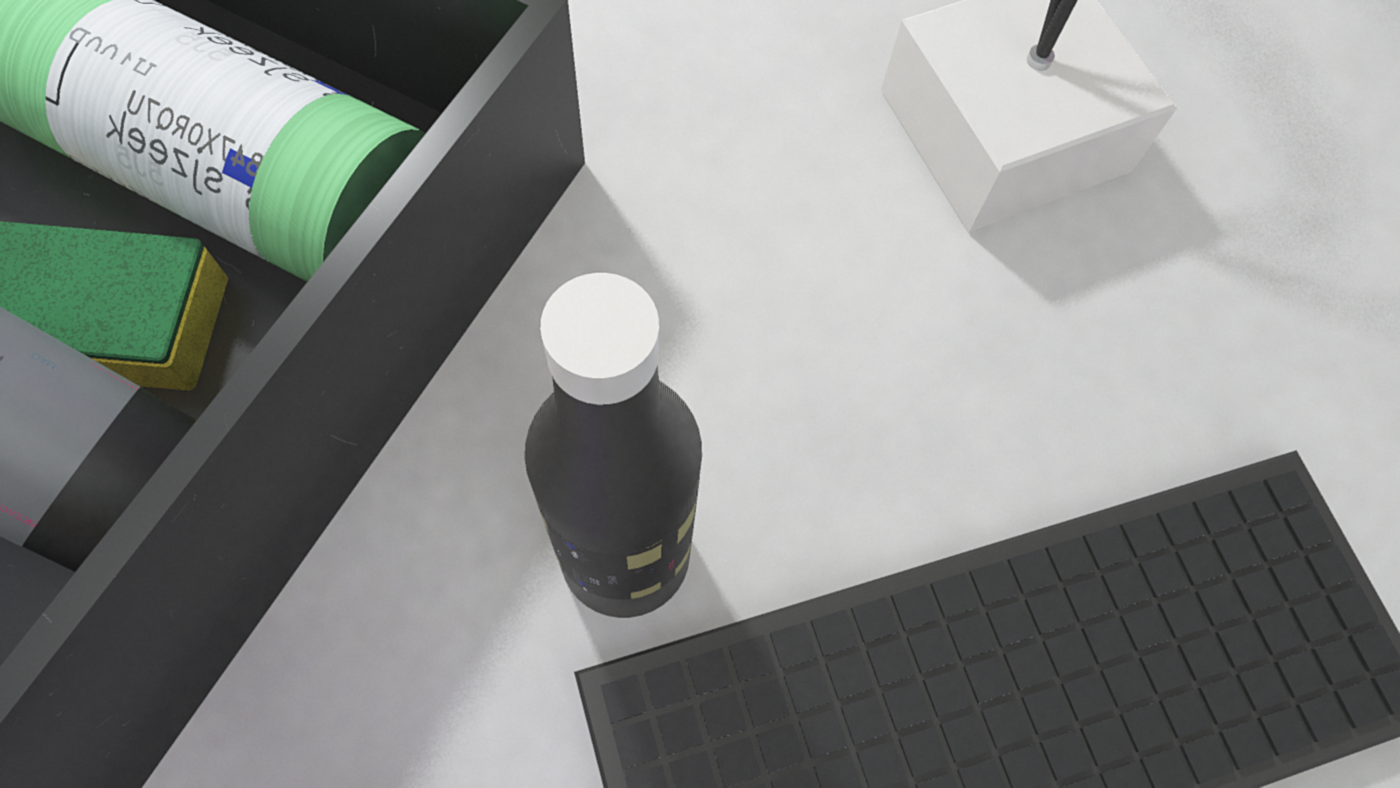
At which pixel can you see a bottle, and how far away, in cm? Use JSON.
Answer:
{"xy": [613, 450], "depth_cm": 30.1}

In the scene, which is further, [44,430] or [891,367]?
[891,367]

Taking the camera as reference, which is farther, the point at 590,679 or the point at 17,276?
the point at 17,276

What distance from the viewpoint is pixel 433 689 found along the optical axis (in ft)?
1.462

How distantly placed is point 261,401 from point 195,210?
15.0 centimetres

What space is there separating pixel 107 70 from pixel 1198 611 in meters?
0.544

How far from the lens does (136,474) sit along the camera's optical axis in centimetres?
39.7

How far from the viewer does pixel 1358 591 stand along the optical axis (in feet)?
1.515

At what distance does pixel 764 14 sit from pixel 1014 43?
152 mm

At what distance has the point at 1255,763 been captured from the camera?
430 mm

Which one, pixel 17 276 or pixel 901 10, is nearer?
pixel 17 276

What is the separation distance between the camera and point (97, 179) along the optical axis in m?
0.537

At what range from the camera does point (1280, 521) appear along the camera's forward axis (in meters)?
0.473

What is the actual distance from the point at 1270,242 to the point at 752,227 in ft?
0.922

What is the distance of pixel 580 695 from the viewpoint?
43.5cm

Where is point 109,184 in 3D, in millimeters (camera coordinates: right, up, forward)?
(-309, 110, 536)

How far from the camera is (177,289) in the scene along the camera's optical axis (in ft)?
1.551

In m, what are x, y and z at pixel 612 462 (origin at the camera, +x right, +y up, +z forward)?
(-0.026, -0.020, 0.306)
